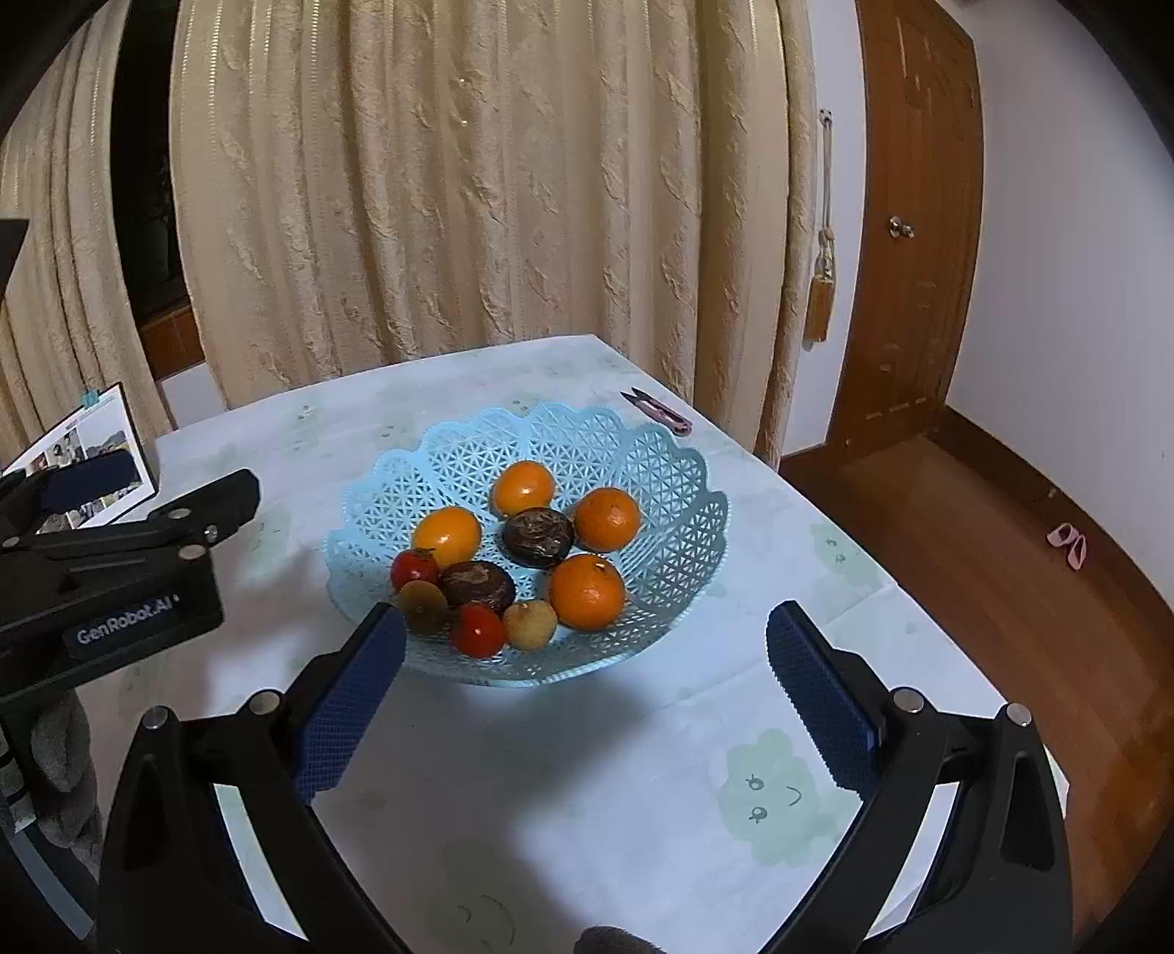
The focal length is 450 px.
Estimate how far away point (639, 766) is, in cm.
16.5
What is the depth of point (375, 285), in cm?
66.5
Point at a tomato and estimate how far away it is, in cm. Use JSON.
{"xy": [478, 634], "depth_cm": 19.3}
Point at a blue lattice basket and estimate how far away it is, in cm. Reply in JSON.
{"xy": [588, 448], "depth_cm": 31.1}
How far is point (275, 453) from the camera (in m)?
0.394
